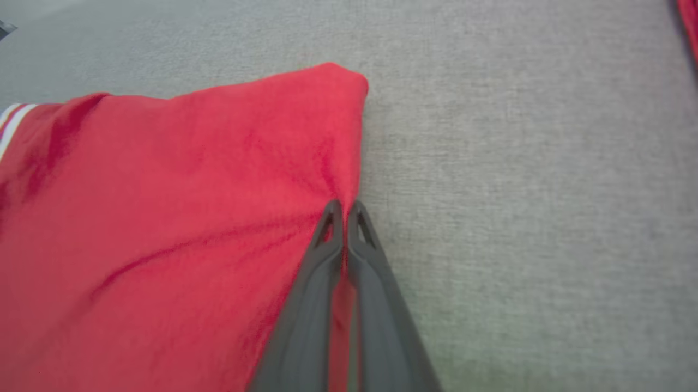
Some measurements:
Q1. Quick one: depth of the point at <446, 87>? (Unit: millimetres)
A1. The depth is 136 millimetres.

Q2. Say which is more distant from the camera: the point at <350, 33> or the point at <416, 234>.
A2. The point at <350, 33> is deeper.

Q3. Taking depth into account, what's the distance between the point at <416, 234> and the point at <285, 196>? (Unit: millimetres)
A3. It's about 61 millimetres.

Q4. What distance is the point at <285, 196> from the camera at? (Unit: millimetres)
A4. Estimated at 123 millimetres.

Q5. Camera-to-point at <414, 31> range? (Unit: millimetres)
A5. Roughly 157 millimetres from the viewpoint.

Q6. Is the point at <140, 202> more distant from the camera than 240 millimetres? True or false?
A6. false

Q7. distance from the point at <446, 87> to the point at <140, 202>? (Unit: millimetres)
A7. I'd say 171 millimetres.

